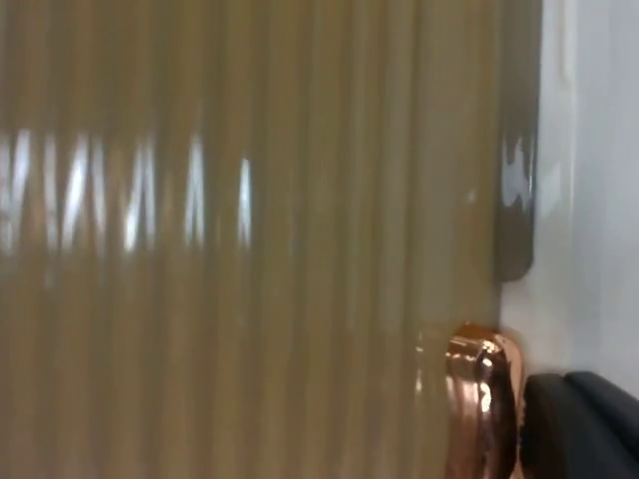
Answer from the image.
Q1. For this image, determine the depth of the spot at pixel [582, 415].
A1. 9.8 cm.

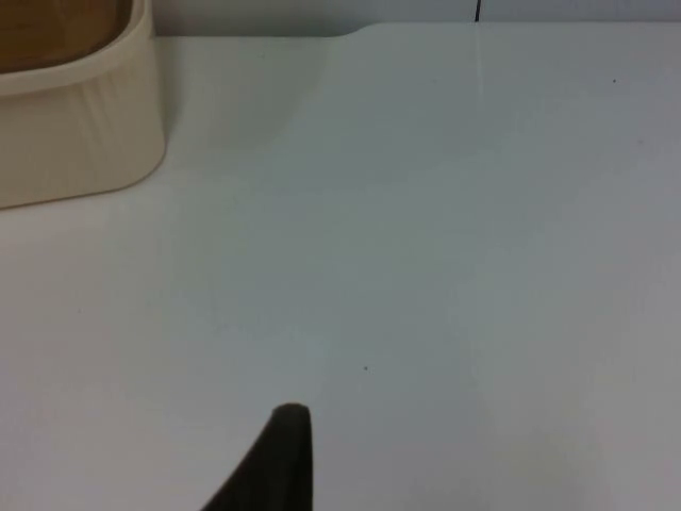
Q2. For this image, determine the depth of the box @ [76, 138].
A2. 51.1 cm.

